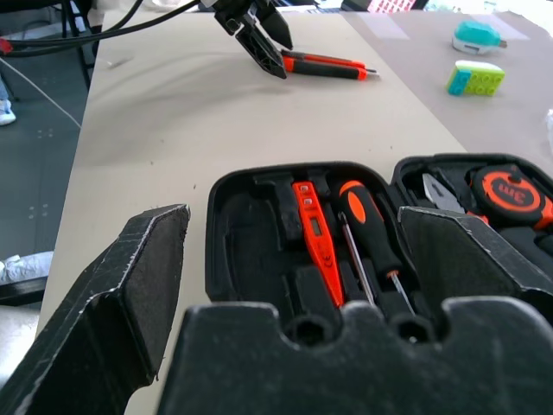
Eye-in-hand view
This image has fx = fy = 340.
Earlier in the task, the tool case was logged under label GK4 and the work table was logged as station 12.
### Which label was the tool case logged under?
The tool case was logged under label GK4.

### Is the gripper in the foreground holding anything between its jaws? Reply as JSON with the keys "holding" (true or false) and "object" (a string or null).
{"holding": false, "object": null}

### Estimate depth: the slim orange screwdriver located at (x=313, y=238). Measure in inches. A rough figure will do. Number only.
9

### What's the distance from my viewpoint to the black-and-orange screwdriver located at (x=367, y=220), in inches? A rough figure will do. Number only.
10

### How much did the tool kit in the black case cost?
I can't tell from the photo what the tool kit cost.

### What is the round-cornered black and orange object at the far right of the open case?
It is a tape measure.

